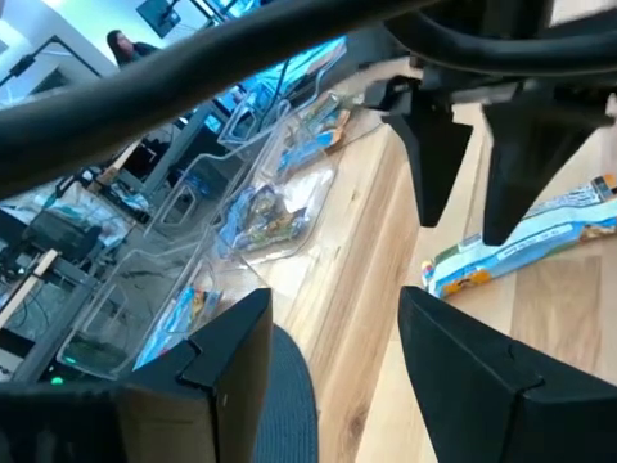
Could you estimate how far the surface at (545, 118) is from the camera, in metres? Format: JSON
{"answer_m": 0.199}
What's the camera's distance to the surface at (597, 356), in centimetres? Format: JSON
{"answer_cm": 21.2}
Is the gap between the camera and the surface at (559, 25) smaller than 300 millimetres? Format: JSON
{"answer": true}
